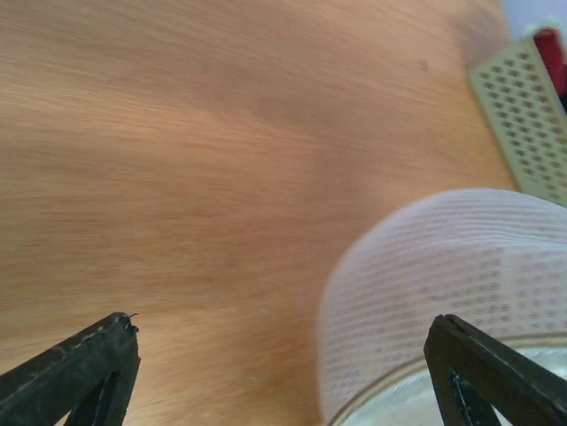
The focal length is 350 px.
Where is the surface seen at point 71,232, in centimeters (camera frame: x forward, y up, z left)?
(16.3, -1.1, 9.9)

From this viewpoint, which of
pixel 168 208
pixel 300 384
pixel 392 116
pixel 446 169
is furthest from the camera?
pixel 446 169

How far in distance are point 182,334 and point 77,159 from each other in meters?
0.10

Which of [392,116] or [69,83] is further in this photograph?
[392,116]

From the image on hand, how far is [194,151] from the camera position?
0.21m

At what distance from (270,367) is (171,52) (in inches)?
8.01

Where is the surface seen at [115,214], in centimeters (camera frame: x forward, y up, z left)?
(17.6, -0.2, 8.4)

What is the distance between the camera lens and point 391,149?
33.6 centimetres

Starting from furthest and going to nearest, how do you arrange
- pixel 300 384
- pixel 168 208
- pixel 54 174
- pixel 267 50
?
pixel 267 50
pixel 300 384
pixel 168 208
pixel 54 174

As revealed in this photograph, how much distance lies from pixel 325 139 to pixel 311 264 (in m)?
0.10

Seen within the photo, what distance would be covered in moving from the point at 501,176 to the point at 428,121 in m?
0.18

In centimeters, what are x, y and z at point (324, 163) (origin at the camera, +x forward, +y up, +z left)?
(27.6, 3.7, -3.5)

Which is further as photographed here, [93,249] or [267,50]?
[267,50]

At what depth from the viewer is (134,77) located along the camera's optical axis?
0.20 metres

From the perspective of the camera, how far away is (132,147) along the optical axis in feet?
0.62

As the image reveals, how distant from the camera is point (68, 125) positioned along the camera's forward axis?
0.566ft

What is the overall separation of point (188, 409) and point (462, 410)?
0.464 ft

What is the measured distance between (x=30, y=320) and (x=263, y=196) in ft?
0.46

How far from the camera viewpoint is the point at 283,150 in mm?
253

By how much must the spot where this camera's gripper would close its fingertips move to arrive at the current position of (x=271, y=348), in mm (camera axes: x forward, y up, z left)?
(116, -50, 6)

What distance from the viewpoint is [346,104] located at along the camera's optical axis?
0.31 m

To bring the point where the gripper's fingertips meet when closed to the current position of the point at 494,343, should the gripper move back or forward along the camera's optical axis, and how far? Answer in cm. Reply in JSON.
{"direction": "back", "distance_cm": 2.1}

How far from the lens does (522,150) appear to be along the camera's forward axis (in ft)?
1.58

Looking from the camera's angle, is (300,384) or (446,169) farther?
(446,169)

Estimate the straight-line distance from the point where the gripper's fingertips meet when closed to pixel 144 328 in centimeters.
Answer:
10.6

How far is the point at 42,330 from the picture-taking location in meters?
0.15

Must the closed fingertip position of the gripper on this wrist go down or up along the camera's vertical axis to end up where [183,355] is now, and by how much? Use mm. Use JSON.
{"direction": "down", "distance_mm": 42}
